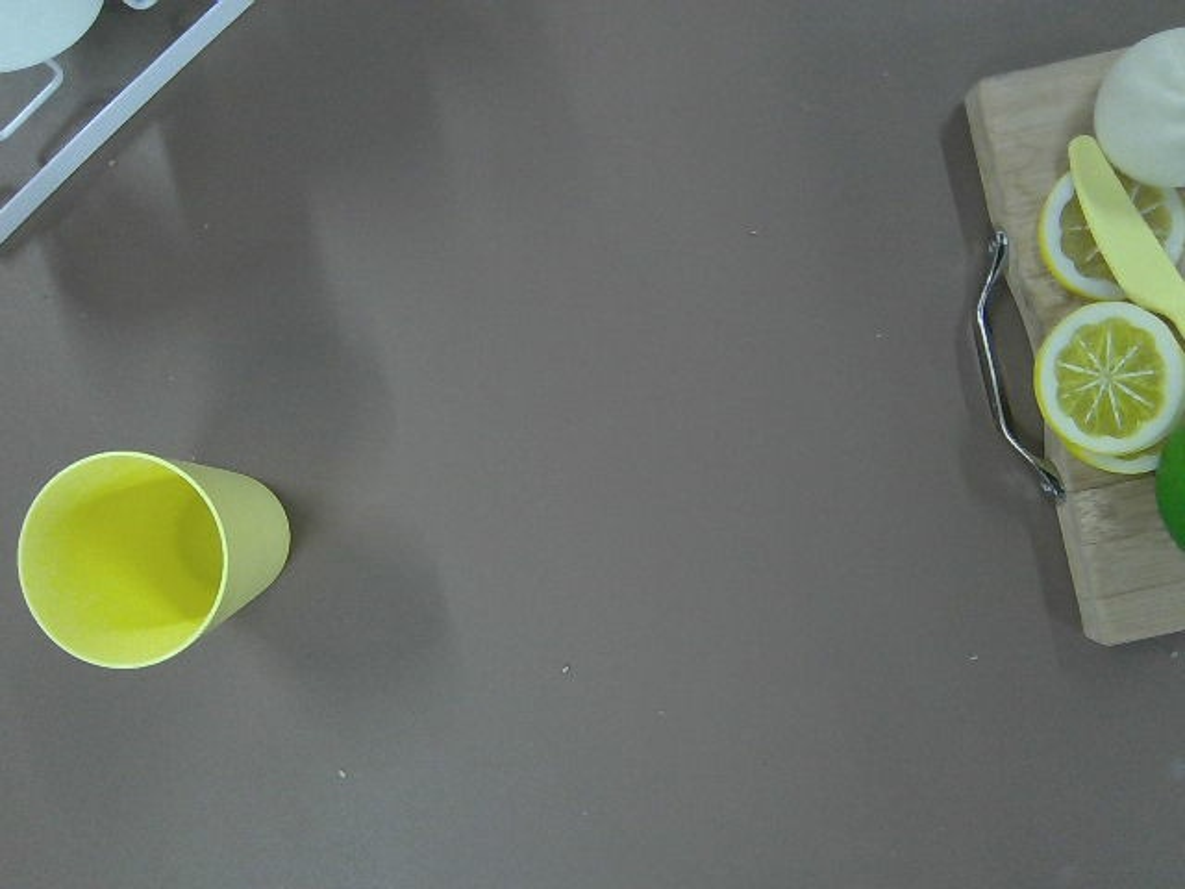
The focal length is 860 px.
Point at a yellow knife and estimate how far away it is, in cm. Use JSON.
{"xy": [1141, 267], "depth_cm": 33.7}
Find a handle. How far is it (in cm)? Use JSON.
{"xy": [1047, 476], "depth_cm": 35.5}
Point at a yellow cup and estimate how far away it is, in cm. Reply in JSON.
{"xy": [141, 550], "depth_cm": 35.8}
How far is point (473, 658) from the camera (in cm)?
37.6
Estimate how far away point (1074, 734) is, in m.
0.364
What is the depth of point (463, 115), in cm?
37.8
